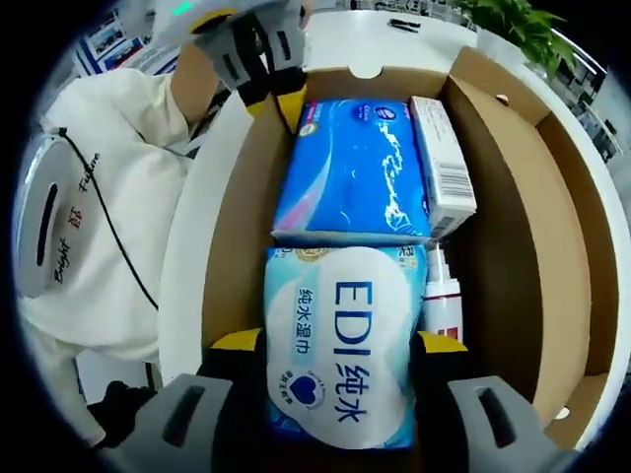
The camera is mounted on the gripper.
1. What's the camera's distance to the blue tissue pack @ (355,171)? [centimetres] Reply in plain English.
Roughly 12.6 cm.
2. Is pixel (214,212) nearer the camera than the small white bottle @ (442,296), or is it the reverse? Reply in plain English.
The small white bottle @ (442,296).
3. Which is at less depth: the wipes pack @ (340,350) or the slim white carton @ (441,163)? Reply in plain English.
The wipes pack is closer to the camera.
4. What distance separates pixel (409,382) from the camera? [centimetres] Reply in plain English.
8.0 cm or so.
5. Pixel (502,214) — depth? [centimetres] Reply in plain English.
I'd estimate 8.4 cm.
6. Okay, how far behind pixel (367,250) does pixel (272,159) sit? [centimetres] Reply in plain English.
4.2 cm, approximately.
